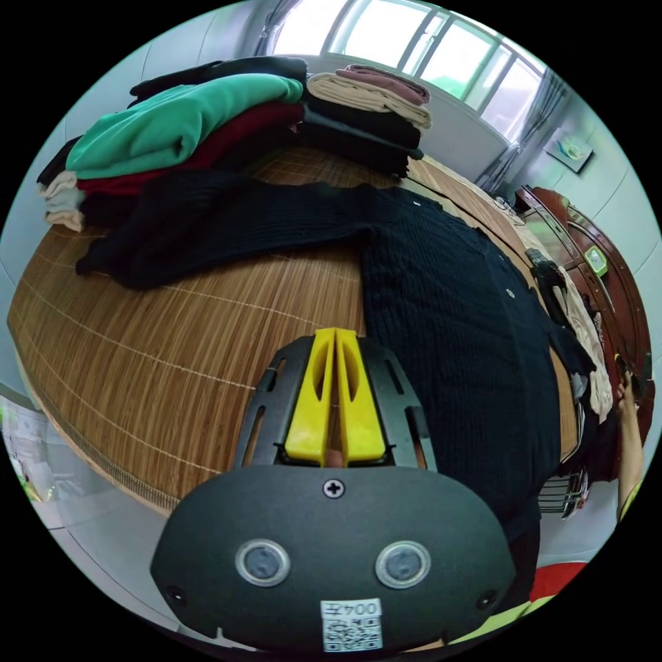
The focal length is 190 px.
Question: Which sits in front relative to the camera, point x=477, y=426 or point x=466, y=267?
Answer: point x=477, y=426

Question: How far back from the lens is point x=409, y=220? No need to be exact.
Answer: ~34 centimeters

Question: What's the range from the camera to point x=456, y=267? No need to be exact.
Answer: ~32 centimeters

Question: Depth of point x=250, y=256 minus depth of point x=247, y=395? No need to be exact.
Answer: ~6 centimeters

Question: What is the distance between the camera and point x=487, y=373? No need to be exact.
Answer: ~23 centimeters

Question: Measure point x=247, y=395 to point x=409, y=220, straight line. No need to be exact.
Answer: ~42 centimeters

